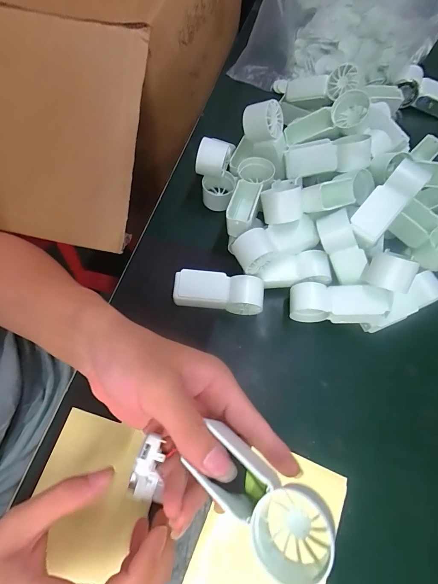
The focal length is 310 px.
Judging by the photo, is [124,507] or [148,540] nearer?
[148,540]

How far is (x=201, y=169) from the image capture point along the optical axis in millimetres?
359

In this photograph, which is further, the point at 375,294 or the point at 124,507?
the point at 375,294

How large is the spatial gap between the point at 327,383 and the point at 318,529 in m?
0.162

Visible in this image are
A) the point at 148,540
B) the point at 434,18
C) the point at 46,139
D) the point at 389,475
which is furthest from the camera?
the point at 434,18

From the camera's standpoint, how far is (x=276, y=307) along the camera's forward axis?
1.153 feet

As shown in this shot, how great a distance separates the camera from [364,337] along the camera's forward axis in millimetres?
335

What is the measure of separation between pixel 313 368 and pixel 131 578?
23.0cm

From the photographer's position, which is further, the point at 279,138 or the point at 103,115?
the point at 279,138

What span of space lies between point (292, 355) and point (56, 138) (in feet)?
1.110

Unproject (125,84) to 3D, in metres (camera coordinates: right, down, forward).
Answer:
(-0.090, -0.200, 0.297)

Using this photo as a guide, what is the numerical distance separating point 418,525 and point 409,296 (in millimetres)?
208

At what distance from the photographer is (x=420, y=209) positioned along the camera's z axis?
0.329 meters

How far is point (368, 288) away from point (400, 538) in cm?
22.4

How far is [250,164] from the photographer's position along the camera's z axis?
35.8cm

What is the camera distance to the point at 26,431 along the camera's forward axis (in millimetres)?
359

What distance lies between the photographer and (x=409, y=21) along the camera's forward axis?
49.9 cm

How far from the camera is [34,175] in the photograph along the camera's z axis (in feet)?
1.078

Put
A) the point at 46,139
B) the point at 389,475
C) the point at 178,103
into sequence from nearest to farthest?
the point at 389,475, the point at 46,139, the point at 178,103

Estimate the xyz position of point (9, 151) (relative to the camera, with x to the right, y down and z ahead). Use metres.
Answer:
(-0.223, -0.149, 0.328)

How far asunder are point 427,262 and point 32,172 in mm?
434

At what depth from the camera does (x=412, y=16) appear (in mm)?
491

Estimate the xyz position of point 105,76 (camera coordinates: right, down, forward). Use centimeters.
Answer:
(-11.0, -20.9, 29.7)
